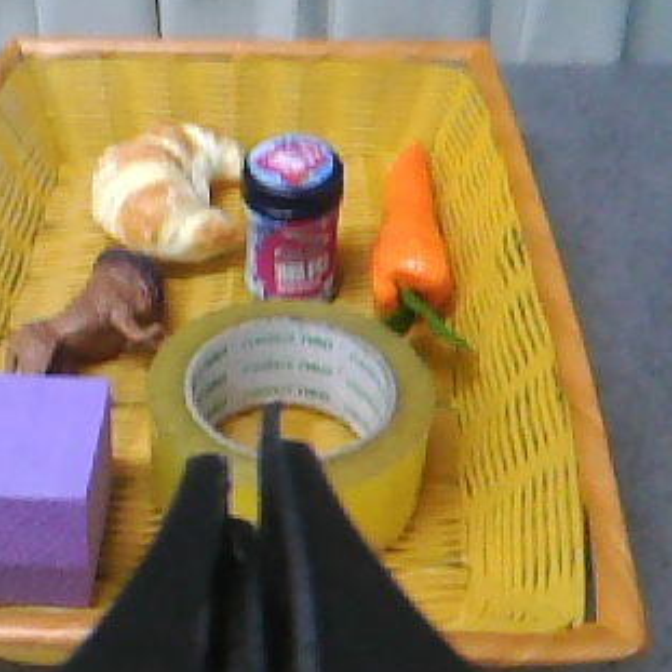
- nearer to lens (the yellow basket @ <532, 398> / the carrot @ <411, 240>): yellow basket
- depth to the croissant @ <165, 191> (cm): 54
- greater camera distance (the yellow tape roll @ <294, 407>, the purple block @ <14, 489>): yellow tape roll
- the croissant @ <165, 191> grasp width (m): 0.07
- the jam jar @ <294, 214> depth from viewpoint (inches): 19
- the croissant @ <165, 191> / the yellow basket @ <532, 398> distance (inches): 8
